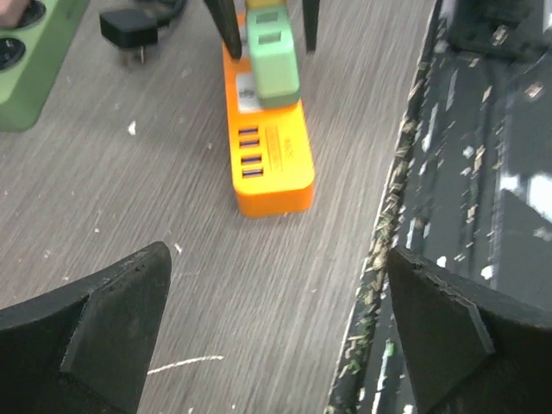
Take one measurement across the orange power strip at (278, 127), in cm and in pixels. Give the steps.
Real span ~ 4.8 cm
Edge pixels: (229, 133), (306, 125)
Apparent span = sqrt((306 - 229)**2 + (133 - 125)**2) = 77 px
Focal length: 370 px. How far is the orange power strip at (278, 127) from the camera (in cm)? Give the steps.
Depth = focal length * real span / apparent span = 370 * 4.8 / 77 = 23.1 cm
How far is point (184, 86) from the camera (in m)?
0.295
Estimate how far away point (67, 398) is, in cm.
7.9
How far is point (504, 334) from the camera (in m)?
0.071
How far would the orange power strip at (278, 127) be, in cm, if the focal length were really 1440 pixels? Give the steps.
Depth = focal length * real span / apparent span = 1440 * 4.8 / 77 = 89.8 cm
